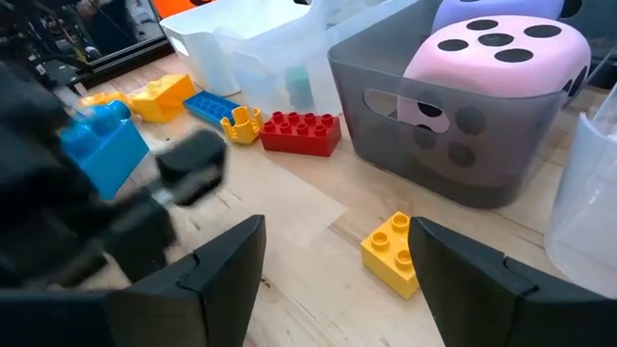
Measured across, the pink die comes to 3.2 inches.
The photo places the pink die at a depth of 6.1 inches.
